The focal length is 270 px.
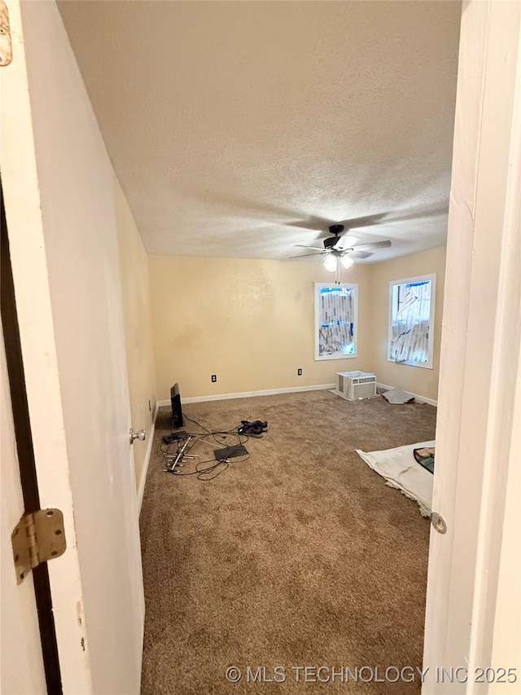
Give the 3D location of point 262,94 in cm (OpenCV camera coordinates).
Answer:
(1, -113, 122)

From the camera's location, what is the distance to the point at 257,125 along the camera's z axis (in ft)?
4.63

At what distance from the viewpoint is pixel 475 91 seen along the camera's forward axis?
515 millimetres

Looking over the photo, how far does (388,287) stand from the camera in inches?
193

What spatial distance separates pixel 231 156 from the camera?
66.1 inches

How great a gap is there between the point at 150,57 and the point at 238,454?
9.19 feet

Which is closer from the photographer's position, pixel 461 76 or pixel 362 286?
pixel 461 76

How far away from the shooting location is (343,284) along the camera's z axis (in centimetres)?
515

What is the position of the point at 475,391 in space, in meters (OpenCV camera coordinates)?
(0.41, 0.08, 0.52)

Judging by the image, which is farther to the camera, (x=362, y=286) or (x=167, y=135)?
(x=362, y=286)

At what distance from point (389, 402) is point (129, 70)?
452 centimetres

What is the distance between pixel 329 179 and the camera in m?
1.99

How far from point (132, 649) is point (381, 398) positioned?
4.32 m

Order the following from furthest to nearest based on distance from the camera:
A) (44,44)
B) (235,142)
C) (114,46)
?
1. (235,142)
2. (114,46)
3. (44,44)

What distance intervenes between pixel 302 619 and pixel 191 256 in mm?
4184

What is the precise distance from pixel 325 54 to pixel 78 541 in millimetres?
1671

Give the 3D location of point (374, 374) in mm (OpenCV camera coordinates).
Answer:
(2159, 511, 5227)

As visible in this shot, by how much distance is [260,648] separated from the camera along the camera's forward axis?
116 cm

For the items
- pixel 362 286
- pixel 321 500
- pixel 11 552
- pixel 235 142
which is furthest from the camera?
pixel 362 286

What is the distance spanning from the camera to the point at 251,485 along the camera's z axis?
7.48 feet

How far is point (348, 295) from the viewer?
17.1 ft

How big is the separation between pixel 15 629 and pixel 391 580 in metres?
1.71

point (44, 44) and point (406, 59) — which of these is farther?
point (406, 59)
